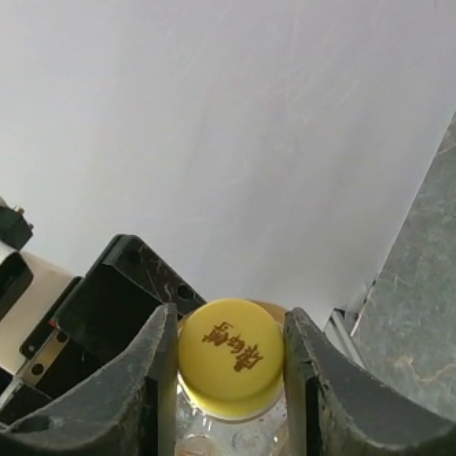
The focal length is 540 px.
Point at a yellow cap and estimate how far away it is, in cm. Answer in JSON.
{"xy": [230, 339], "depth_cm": 12.6}
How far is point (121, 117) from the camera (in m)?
0.677
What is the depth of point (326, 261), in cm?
79.0
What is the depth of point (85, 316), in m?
0.277
